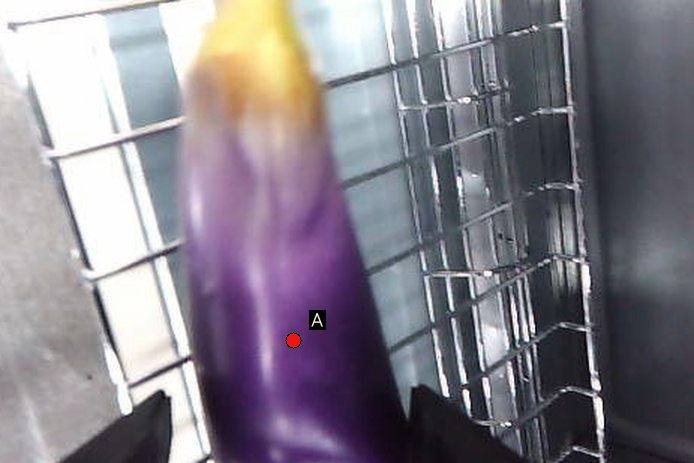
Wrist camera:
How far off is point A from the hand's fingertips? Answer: I'd put it at 0.018 meters.
